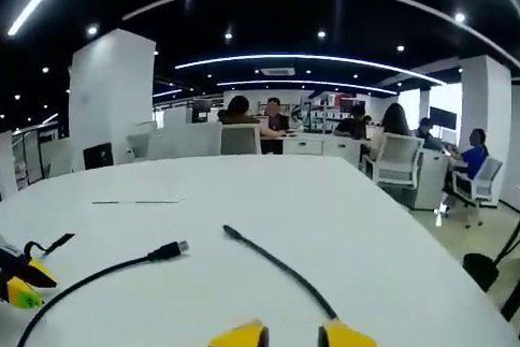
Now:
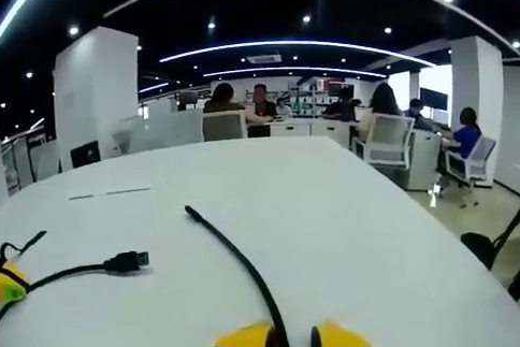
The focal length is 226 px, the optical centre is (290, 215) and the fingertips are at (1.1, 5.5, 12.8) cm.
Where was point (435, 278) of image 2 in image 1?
[438, 294]
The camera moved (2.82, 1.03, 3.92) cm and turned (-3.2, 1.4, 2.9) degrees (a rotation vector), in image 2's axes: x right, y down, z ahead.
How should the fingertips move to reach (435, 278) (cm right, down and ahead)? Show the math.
Match in image 1: (438, 294)
Lens distortion: too large to triangulate
Estimated depth ≈ 15.8 cm
Right of the camera ≈ 12.3 cm
Down from the camera ≈ 5.4 cm
From the fingertips = (right, down, depth) − fingertips = (12.3, 5.4, 15.8) − (1.1, 5.5, 12.8) = (11.2, -0.1, 3.0) cm
If I closed now, would that point be between the fingertips? no
